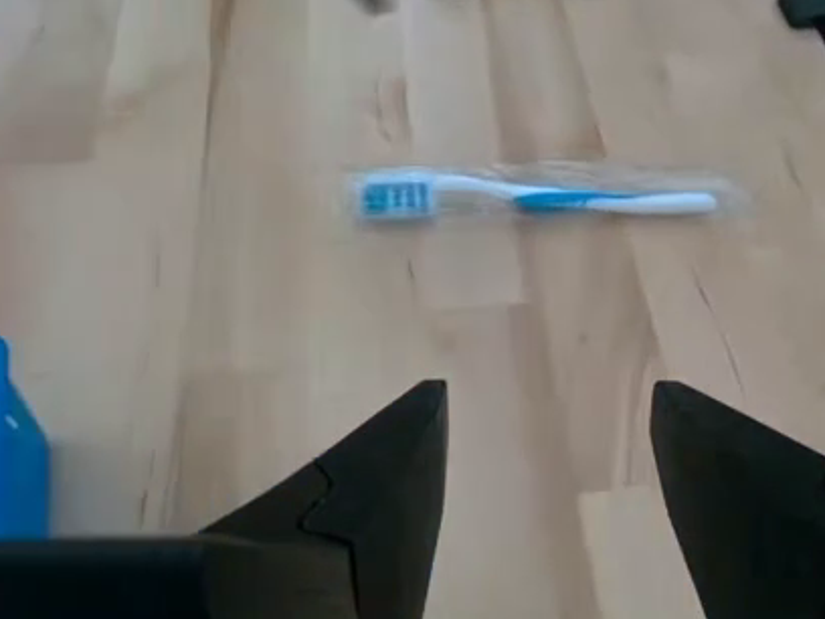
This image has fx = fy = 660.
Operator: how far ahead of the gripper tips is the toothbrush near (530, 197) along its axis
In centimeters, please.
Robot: 19.4 cm
